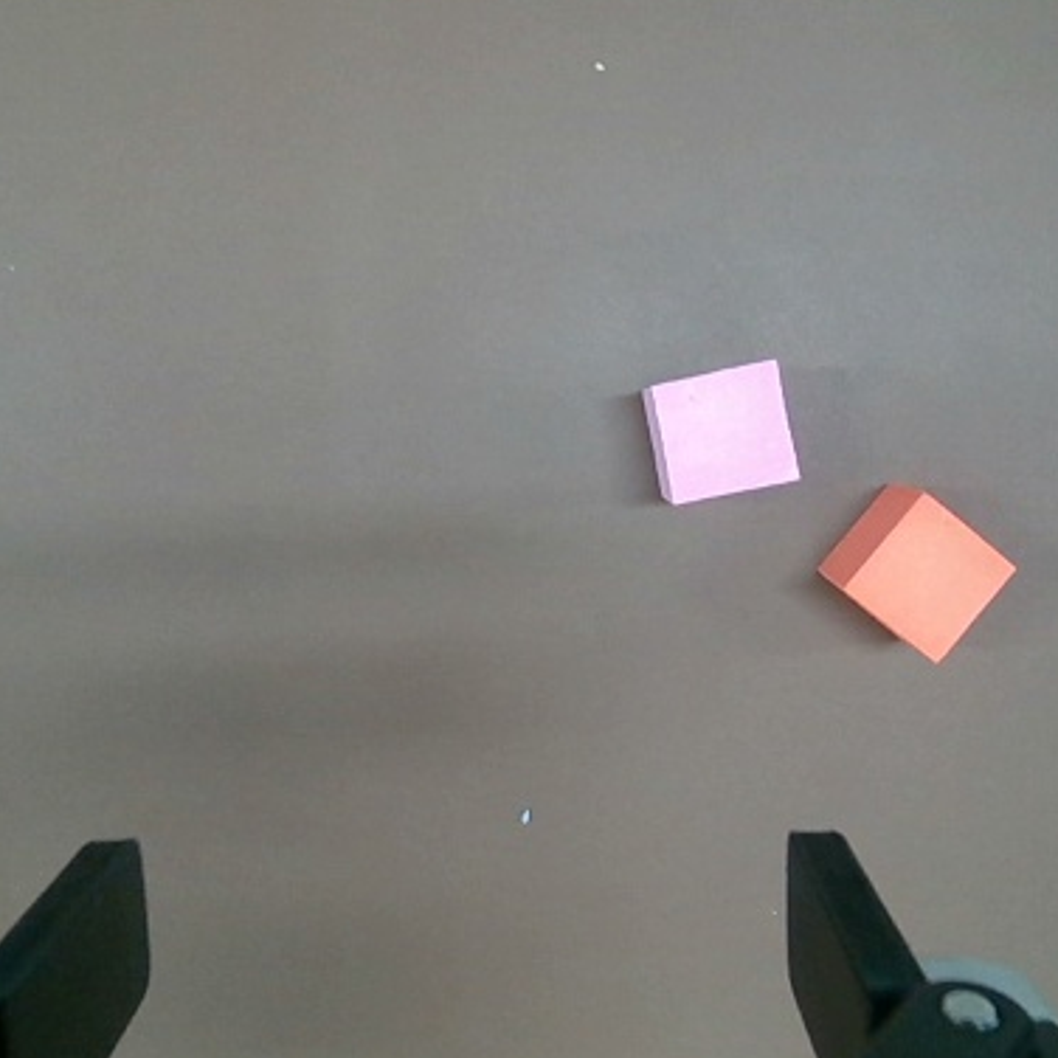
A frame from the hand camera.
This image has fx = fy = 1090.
The 3D distance between the orange block near <910, 564> and the pink block near <721, 440> comes to 0.110 metres.
The orange block near <910, 564> has a width of 0.073 metres.
The real width of the pink block near <721, 440> is roughly 0.066 metres.
